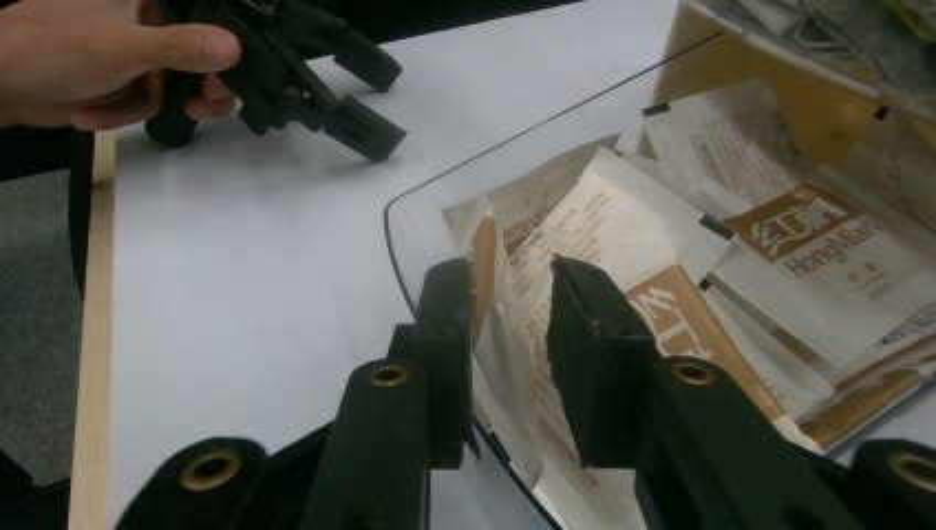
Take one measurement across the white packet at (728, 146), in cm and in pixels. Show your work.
Real size ≈ 4.7 cm
Edges: (662, 173), (785, 124)
Size in pixels = √((785 − 662)² + (173 − 124)²) = 132 px
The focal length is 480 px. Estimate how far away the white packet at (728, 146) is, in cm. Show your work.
Distance = focal length × real size ÷ size in pixels = 480 × 4.7 ÷ 132 = 17.1 cm
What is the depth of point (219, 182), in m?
0.262
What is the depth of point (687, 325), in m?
0.121
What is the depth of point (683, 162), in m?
0.165
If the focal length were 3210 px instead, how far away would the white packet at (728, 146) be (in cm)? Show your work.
Distance = focal length × real size ÷ size in pixels = 3210 × 4.7 ÷ 132 = 114.3 cm
